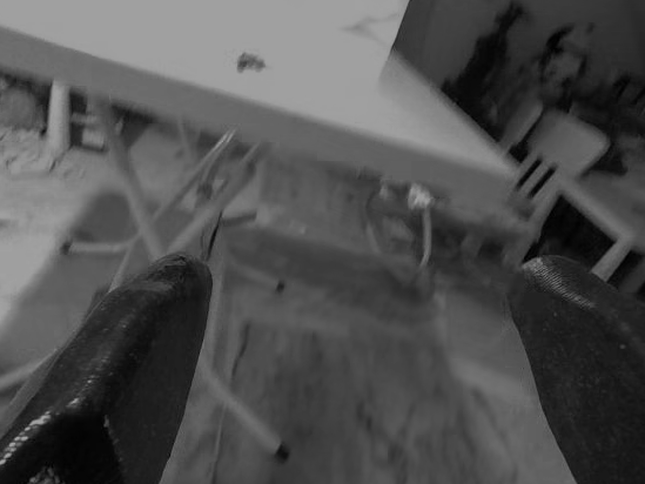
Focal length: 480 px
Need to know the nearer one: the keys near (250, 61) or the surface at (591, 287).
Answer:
The surface at (591, 287)
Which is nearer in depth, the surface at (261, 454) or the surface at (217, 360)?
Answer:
The surface at (261, 454)
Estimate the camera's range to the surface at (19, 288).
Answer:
42.8 inches
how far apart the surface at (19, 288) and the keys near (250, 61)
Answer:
34.4 inches
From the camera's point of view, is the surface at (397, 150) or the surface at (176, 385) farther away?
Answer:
The surface at (397, 150)
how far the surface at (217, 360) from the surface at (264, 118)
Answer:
30.0 inches
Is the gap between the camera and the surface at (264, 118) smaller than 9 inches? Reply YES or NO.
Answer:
NO
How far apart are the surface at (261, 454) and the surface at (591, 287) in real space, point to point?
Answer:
38.3 inches
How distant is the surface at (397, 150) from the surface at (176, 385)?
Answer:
18.2 inches
